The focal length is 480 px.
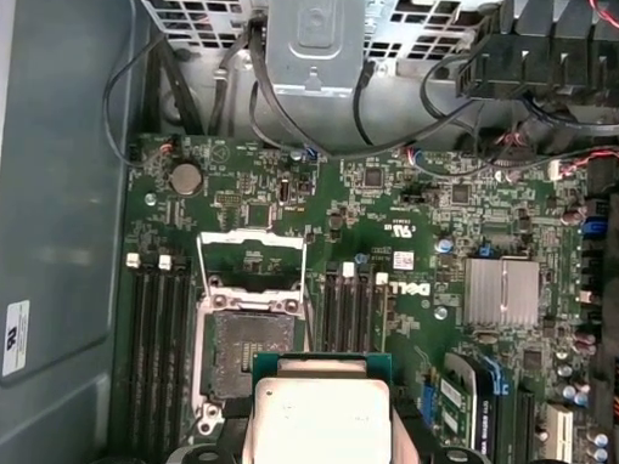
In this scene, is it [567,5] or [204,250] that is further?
[204,250]

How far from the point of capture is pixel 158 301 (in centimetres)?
31.1

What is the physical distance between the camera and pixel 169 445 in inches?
12.24

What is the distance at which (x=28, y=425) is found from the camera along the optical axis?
22.0 centimetres

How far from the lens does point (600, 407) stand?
1.000 feet

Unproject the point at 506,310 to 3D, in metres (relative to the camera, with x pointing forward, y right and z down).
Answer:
(0.311, 0.125, 0.050)

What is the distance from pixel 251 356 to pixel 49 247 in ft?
0.472

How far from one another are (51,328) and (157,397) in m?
0.101

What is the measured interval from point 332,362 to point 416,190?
0.618ft

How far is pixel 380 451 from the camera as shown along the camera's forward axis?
0.494 ft

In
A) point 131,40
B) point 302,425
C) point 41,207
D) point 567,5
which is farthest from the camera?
point 131,40

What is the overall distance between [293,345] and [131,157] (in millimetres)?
162

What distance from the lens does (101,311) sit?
29.4cm

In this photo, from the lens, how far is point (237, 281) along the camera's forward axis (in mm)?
316

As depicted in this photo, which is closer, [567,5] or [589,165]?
[567,5]

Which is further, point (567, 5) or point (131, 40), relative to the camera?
point (131, 40)

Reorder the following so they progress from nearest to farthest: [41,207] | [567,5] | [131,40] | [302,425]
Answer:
[302,425]
[41,207]
[567,5]
[131,40]

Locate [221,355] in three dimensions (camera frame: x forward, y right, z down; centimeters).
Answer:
(31.2, -5.7, 8.0)

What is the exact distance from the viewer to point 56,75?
22.0 centimetres

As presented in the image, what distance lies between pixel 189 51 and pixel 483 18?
0.193m

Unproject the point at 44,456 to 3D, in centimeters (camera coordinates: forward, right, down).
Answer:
(23.8, -13.3, 11.2)

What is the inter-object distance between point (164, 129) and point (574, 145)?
0.276m

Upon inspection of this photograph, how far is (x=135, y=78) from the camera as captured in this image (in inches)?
12.53
